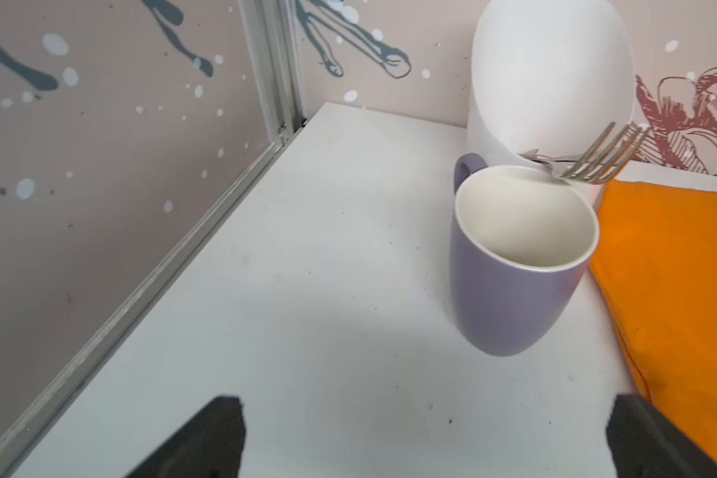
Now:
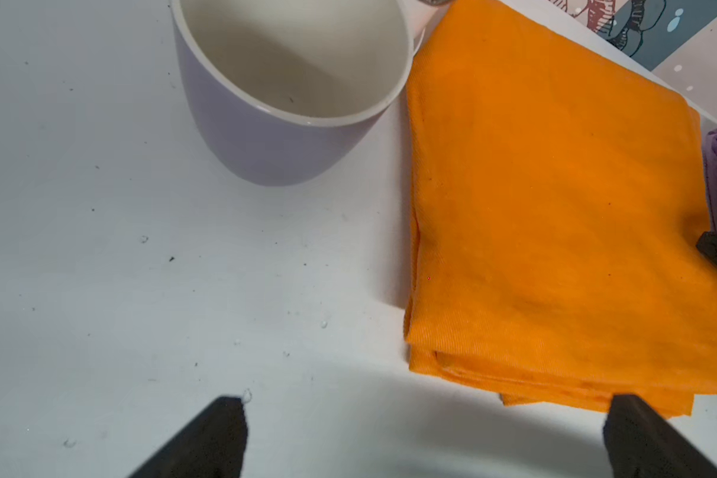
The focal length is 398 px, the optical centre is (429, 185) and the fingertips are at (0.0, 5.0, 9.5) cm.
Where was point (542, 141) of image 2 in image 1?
out of view
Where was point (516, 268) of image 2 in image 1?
out of view
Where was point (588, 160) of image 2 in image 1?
out of view
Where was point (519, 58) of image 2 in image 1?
[679, 217]
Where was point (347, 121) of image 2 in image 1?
[566, 267]
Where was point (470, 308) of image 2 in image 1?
out of view
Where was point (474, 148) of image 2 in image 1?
[669, 296]
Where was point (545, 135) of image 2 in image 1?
out of view
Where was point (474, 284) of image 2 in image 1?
out of view
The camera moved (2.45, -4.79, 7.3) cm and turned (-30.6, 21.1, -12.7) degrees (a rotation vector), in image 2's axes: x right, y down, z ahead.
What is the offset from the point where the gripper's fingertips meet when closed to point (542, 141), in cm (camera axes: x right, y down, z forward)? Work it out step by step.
In image 1: out of view, so can't triangulate
Depth: about 29.5 cm
Right of the camera: about 8.4 cm
Down from the camera: about -3.1 cm
From the fingertips = (right, down, depth) - fingertips = (8.4, -3.1, 29.5) - (0.0, 5.0, 9.5) = (8.4, -8.1, 20.0) cm
Would the fingertips close on that exact spot? no
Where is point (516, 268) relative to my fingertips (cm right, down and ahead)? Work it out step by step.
In image 1: out of view, so can't triangulate
Depth: about 24.9 cm
Right of the camera: about 5.4 cm
Down from the camera: about 4.8 cm
From the fingertips = (right, down, depth) - fingertips = (5.4, 4.8, 24.9) - (0.0, 5.0, 9.5) = (5.4, -0.2, 15.4) cm
Would the fingertips close on that exact spot? no
